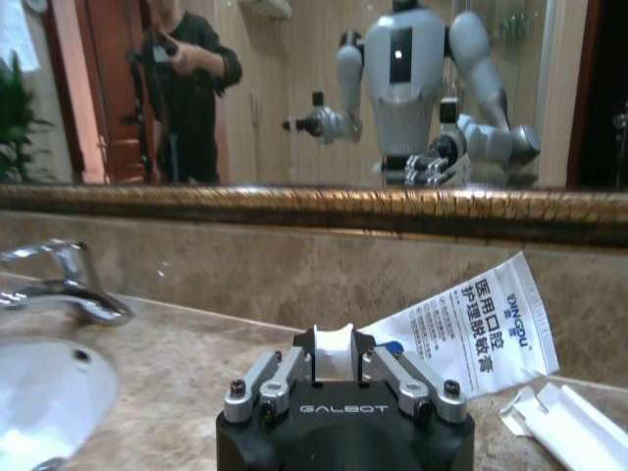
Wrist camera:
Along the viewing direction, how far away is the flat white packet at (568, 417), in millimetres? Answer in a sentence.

The flat white packet at (568, 417) is at a depth of 322 millimetres.

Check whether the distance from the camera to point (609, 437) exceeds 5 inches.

Yes

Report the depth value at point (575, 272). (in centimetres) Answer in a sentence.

The estimated depth of point (575, 272) from the camera is 37.0 centimetres.

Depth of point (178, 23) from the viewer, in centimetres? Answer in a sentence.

Point (178, 23) is at a depth of 148.5 centimetres.

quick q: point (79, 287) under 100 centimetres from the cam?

Yes

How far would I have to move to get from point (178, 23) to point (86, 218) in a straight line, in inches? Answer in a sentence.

The direct distance between point (178, 23) and point (86, 218) works out to 44.0 inches.

